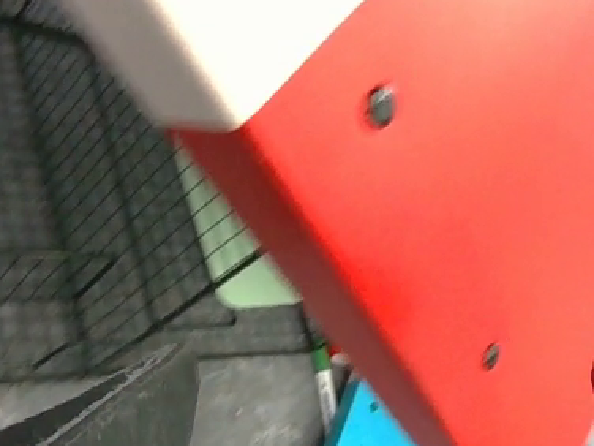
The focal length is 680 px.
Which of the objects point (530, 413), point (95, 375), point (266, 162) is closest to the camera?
point (266, 162)

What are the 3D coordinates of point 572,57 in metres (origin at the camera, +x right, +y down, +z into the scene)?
(0.073, -0.044, 0.176)

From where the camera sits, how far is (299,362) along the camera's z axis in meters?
0.619

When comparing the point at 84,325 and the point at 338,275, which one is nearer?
the point at 338,275

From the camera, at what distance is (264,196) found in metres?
0.124

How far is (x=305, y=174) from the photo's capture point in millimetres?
121

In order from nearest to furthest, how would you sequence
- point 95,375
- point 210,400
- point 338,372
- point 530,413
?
point 530,413 < point 95,375 < point 210,400 < point 338,372

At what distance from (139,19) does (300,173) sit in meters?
0.036

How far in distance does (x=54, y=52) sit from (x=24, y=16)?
35 millimetres

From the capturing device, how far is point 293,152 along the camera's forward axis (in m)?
0.118

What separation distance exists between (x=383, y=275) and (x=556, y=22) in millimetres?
81

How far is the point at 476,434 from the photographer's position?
0.186 meters

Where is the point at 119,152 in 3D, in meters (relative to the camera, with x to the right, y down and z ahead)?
(-0.145, -0.057, 0.603)

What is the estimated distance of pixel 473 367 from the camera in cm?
17.7

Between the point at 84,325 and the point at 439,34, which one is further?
the point at 84,325

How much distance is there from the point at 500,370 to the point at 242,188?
0.104 metres

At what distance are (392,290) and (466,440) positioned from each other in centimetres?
6.7

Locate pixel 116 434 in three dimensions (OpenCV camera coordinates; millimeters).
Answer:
(-28, 33, 109)

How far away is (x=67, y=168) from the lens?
1.848ft

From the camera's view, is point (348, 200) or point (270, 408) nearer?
point (348, 200)

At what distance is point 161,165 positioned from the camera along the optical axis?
0.630m

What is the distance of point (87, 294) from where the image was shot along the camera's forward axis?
0.519 meters

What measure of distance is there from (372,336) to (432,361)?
22mm
